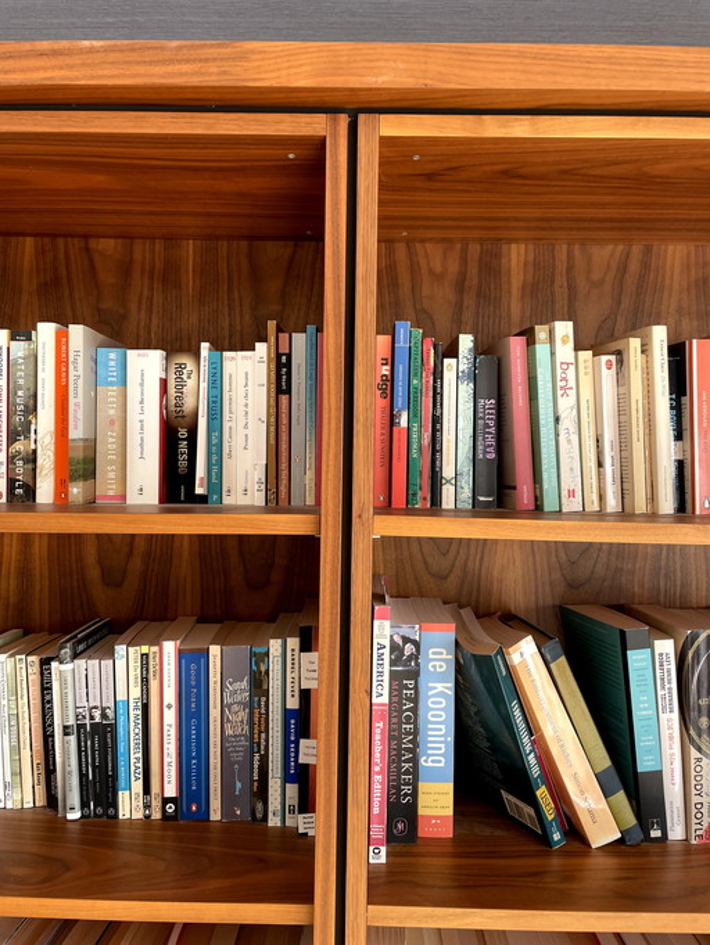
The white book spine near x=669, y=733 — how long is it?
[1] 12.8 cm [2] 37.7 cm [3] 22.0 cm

[3]

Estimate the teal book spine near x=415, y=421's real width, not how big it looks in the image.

1.2 cm

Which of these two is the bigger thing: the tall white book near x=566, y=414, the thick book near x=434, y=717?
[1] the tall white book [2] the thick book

[2]

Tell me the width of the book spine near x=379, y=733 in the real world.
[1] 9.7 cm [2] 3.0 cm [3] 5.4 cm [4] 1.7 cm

[4]

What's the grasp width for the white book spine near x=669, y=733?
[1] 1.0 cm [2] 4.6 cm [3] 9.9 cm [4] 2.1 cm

[4]

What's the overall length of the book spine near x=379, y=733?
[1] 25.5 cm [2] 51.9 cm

[1]

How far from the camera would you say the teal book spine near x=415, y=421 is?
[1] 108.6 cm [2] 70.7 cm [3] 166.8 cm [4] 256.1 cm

[1]

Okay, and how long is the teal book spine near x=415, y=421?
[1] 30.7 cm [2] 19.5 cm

[2]

